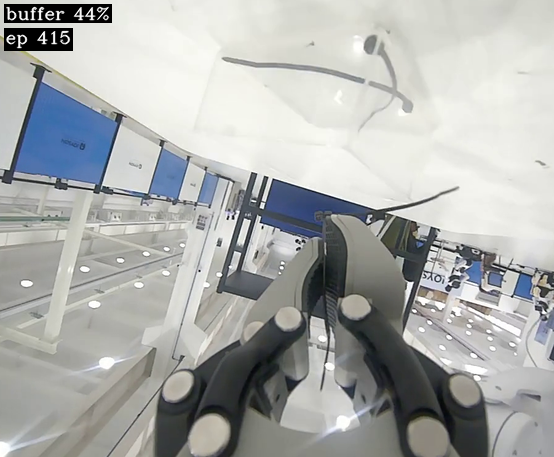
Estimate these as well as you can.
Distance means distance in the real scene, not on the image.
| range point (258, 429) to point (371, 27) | 0.121 meters. |
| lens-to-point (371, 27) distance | 0.095 meters. |
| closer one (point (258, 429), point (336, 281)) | Point (258, 429). |
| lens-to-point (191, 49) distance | 0.158 meters. |
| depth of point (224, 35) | 0.134 meters. |
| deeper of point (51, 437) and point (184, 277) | Point (184, 277). |
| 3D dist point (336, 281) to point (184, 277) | 5.893 meters. |
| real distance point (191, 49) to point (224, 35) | 0.033 meters. |
